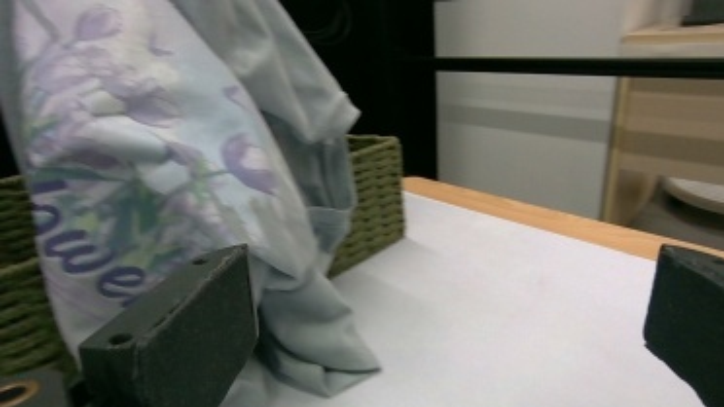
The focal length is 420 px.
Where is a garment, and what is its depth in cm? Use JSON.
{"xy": [146, 147], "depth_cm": 20.5}
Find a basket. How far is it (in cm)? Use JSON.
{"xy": [376, 195], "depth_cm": 45.0}
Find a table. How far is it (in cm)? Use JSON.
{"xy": [543, 293], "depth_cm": 38.5}
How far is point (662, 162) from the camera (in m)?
1.386
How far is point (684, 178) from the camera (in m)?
1.365
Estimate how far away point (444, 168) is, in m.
1.909
